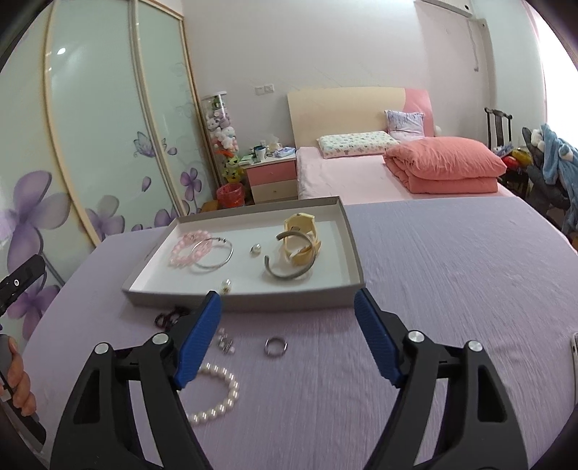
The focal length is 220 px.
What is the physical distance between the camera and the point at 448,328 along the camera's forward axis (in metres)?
0.169

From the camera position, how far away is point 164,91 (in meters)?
1.276

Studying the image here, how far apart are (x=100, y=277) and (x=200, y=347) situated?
0.452m

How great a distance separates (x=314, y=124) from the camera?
1904 millimetres

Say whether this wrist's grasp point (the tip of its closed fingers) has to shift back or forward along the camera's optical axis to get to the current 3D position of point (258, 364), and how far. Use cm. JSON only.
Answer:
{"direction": "forward", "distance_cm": 5.5}

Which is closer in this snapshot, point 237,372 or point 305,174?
point 237,372

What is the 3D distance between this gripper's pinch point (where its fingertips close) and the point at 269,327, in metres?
0.112

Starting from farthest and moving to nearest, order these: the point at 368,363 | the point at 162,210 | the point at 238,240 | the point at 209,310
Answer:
the point at 162,210
the point at 238,240
the point at 368,363
the point at 209,310

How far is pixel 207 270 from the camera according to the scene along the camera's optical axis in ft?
1.029

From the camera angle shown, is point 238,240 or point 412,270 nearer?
point 412,270

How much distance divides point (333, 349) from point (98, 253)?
60.9 cm

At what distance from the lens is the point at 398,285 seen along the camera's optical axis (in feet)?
0.765

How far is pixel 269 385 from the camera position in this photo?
16.5cm

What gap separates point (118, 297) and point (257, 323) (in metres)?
0.263

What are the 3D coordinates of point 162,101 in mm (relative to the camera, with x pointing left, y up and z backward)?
(964, 1026, -1279)

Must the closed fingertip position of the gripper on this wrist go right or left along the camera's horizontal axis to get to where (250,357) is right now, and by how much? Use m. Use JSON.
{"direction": "left", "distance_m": 0.038}

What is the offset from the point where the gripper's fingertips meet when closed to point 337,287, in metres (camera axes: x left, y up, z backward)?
(-0.045, -0.014, -0.076)

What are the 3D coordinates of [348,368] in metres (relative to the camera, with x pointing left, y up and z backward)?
(-0.053, -0.118, -0.167)

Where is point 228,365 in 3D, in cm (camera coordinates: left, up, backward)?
(5.9, -12.7, -18.6)

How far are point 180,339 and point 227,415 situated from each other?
0.138m

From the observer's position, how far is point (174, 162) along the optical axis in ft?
4.870

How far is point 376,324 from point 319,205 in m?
0.315

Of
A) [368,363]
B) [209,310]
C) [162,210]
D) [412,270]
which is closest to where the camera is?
[209,310]

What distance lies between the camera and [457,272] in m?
0.225

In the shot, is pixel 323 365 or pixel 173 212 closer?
pixel 323 365

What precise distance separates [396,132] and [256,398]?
2180 mm

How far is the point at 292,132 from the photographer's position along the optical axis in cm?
202.3
